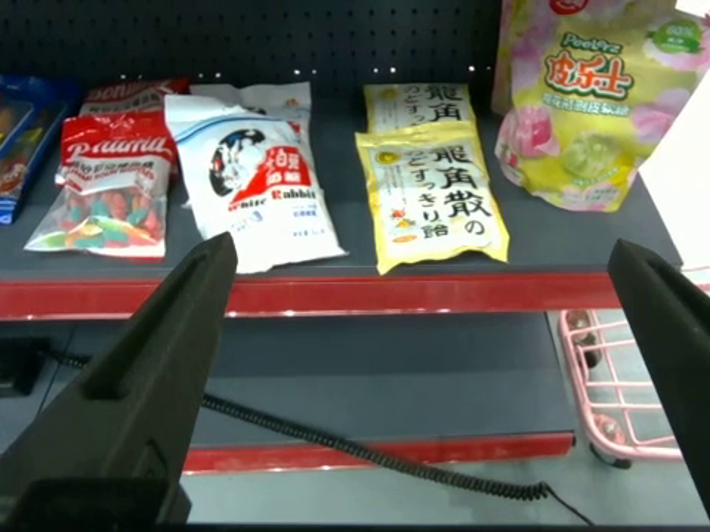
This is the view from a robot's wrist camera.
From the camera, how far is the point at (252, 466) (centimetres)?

75.6 centimetres

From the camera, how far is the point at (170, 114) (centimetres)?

48.5 centimetres

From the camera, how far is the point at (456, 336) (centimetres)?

82.0 centimetres

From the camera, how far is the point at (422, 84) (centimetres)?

58.9 centimetres

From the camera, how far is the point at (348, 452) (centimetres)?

70.8 centimetres

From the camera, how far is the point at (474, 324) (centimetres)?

83.7 centimetres

